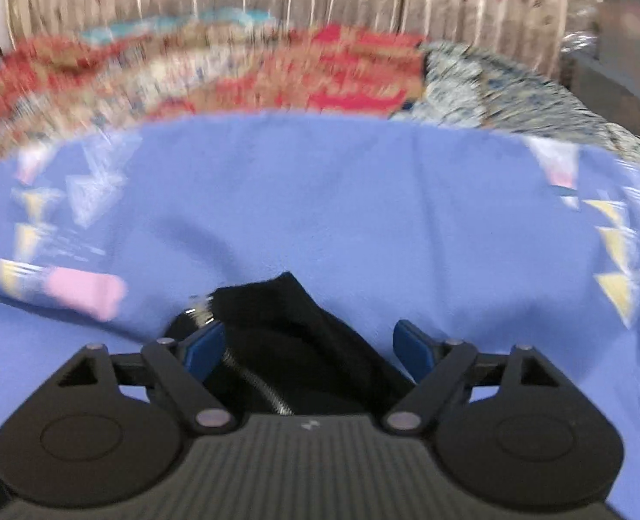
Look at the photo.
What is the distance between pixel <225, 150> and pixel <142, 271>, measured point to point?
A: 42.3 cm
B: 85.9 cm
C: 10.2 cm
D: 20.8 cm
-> C
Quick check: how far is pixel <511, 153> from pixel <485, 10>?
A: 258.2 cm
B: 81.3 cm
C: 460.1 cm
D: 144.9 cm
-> B
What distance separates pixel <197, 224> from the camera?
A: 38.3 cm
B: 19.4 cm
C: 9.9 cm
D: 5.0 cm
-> B
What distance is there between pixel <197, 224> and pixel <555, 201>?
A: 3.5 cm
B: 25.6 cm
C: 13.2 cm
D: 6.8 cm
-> B
